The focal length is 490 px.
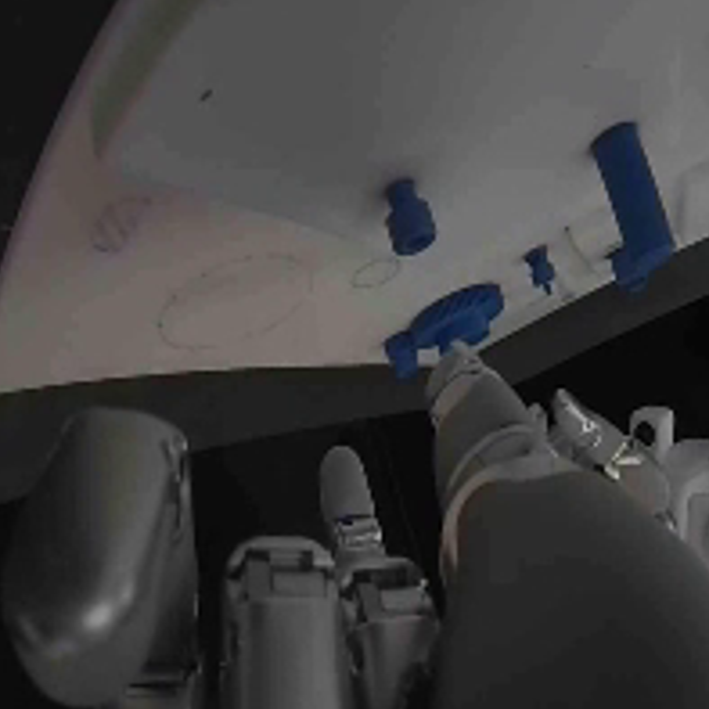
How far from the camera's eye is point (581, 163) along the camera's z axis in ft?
0.500

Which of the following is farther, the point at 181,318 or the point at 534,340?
the point at 534,340

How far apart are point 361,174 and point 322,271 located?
0.254 feet

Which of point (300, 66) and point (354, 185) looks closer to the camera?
point (300, 66)

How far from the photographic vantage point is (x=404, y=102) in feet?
0.349

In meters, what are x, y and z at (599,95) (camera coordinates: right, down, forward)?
(0.062, -0.061, 0.120)

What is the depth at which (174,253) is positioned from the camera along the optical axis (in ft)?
0.492

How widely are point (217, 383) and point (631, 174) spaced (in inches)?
8.32

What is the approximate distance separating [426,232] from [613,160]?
6.3cm

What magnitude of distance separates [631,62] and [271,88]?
3.47 inches

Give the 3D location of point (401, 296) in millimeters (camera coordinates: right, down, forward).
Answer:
(24, -24, 257)

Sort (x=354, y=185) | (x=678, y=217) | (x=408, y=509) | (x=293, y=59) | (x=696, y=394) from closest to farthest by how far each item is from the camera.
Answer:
(x=293, y=59) < (x=354, y=185) < (x=678, y=217) < (x=408, y=509) < (x=696, y=394)

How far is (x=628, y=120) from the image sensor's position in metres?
0.134

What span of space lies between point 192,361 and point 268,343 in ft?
0.126

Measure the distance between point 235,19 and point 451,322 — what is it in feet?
0.739

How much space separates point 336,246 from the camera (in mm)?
186

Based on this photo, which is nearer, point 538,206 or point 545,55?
point 545,55

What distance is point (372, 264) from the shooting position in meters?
0.212

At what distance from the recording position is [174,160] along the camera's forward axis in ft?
0.315

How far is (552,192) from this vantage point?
0.544ft

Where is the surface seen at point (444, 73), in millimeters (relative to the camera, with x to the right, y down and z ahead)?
(17, -49, 101)

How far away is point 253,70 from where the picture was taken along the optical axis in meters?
0.085

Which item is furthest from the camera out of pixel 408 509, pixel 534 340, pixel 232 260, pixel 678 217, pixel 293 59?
pixel 408 509
